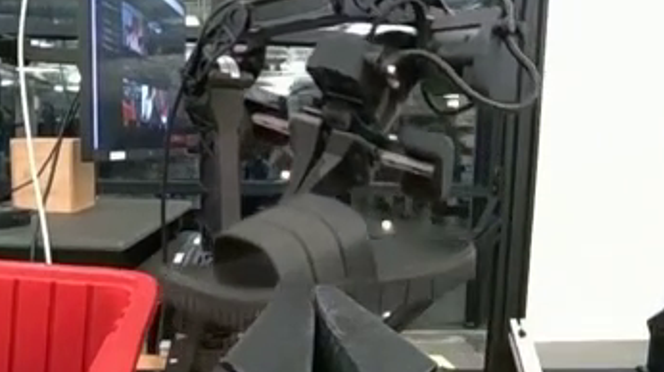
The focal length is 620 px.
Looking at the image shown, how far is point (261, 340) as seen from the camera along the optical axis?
0.080 metres

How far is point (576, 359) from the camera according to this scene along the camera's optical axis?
866 millimetres

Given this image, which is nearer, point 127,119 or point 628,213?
point 628,213

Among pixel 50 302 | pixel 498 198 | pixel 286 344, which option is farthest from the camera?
pixel 498 198

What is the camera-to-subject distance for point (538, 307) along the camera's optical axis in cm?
84.3

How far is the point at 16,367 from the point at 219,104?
0.343 metres

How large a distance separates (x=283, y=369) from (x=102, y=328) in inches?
19.52

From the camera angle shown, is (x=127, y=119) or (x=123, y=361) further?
(x=127, y=119)

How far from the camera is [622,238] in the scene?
87.1 centimetres

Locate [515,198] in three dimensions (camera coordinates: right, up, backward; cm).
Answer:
(21.9, -1.6, -79.0)

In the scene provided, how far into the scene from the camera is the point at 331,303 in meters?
0.096

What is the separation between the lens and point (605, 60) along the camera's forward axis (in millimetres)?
831

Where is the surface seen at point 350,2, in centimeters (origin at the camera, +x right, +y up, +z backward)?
(1.4, 16.6, -57.8)

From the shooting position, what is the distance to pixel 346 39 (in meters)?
0.491

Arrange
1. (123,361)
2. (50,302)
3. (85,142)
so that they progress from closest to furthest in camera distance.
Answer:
(123,361), (50,302), (85,142)

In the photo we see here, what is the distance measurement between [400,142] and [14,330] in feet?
1.192

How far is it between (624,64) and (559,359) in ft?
1.281

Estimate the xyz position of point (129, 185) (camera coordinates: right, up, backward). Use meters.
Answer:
(-0.567, 0.003, -1.678)

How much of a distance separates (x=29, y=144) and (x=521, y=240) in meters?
0.938

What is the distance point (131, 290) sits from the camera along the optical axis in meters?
0.515

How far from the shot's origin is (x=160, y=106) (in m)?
1.235

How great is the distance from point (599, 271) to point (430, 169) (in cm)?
47.3

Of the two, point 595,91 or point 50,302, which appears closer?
point 50,302
